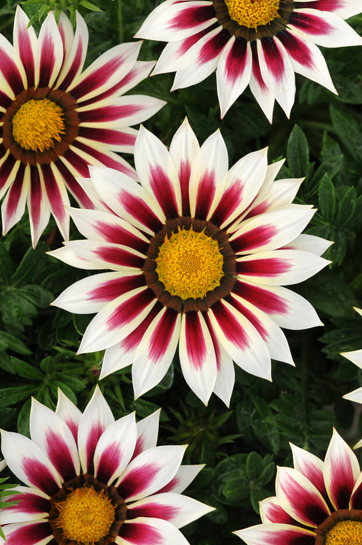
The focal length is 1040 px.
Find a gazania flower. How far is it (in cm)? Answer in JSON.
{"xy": [191, 264], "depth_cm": 30.5}
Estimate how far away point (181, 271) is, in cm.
30.4
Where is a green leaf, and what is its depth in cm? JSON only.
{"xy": [298, 153], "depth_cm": 33.1}
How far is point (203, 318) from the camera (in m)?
0.309
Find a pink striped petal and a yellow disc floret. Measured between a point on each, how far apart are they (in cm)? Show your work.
Pink striped petal: at (184, 160), depth: about 29.7 cm
Yellow disc floret: at (189, 264), depth: about 30.4 cm
Offset across the image: about 3.0 cm
Depth offset = 30.4 - 29.7 = 0.7 cm
Distance = sqrt(offset across the image^2 + depth offset^2) = sqrt(3.0^2 + 0.7^2) = 3.1 cm
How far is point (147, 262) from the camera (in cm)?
30.9
